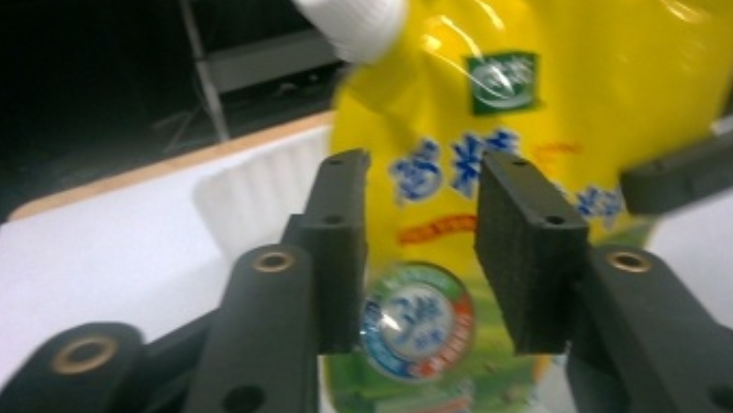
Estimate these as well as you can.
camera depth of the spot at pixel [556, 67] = 149 mm
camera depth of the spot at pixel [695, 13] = 136 mm
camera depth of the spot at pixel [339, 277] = 81 mm
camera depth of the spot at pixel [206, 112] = 1779 mm
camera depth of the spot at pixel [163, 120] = 1791 mm
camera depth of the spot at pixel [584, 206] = 157 mm
